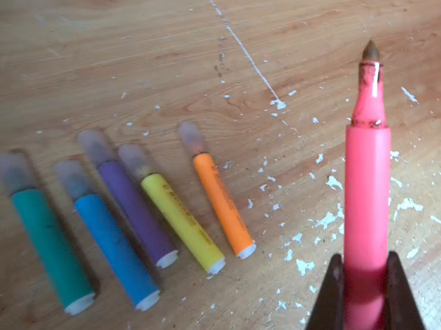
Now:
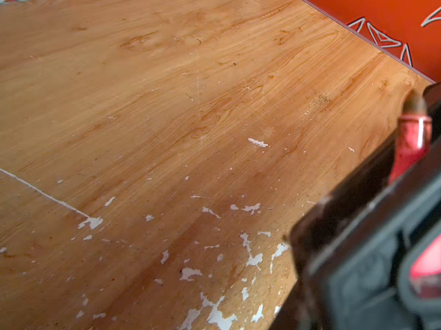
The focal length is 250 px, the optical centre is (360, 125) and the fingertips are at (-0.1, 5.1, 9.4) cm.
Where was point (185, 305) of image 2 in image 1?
[326, 207]
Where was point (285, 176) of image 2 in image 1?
[426, 139]
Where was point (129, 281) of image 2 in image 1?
[293, 164]
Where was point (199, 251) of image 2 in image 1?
[344, 168]
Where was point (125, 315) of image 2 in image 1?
[287, 188]
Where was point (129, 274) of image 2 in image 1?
[295, 158]
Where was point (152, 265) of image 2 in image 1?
[310, 160]
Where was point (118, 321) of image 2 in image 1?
[281, 190]
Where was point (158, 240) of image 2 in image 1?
[317, 142]
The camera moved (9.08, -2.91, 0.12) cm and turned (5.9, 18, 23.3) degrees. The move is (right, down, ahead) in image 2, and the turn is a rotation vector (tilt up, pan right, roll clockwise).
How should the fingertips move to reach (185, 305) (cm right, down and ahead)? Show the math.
In image 1: (326, 207)
Lens distortion: small
With the camera's turn undone = (326, 207) rotated by (-5.9, -18, -23.3) degrees = (286, 268)
Shift in x = 286 − 185 = 101 px
Pixels from centre = 286 − 360 = -74 px
Depth = (focal length × move right − pixels from centre × move ahead) ÷ shift = (250 × 9.08 − (-74) × 0.12) ÷ 101 = (2270 − (-8.88)) ÷ 101 = 2278.88 ÷ 101 = 22.6 cm
Right of the camera ≈ -15.9 cm
Down from the camera ≈ 15.3 cm
From the fingertips = (right, down, depth) − fingertips = (-15.9, 15.3, 22.6) − (-0.1, 5.1, 9.4) = (-15.8, 10.2, 13.2) cm
Between the fingers? no
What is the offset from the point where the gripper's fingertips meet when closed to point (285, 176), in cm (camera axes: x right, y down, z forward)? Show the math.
In image 1: (426, 139)
Lens distortion: small
With the camera's turn undone = (426, 139) rotated by (-5.9, -18, -23.3) degrees = (353, 153)
Shift in x = 353 − 285 = 68 px
Pixels from centre = 353 − 360 = -7 px
Depth = (focal length × move right − pixels from centre × move ahead) ÷ shift = (250 × 9.08 − (-7) × 0.12) ÷ 68 = (2270 − (-0.84)) ÷ 68 = 2270.84 ÷ 68 = 33.4 cm
Right of the camera ≈ -10.0 cm
Down from the camera ≈ 6.4 cm
From the fingertips = (right, down, depth) − fingertips = (-10.0, 6.4, 33.4) − (-0.1, 5.1, 9.4) = (-9.9, 1.3, 24.0) cm
Between the fingers? no
